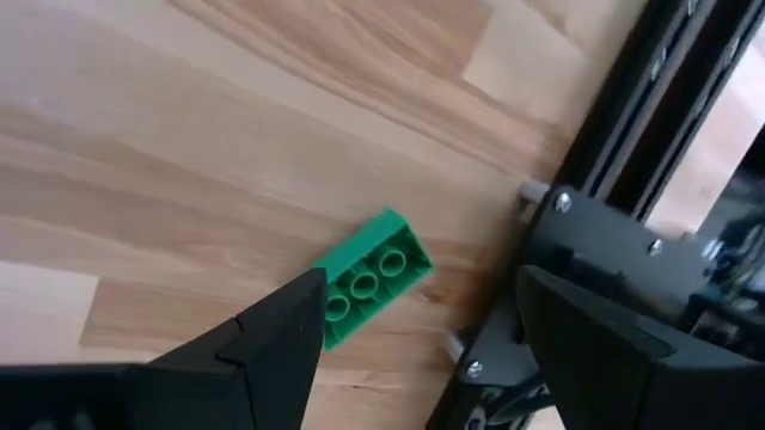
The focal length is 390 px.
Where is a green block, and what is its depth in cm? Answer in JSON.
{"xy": [372, 293], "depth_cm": 18.8}
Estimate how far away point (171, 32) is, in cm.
13.6
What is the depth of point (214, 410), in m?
0.053
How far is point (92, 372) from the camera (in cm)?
3.6
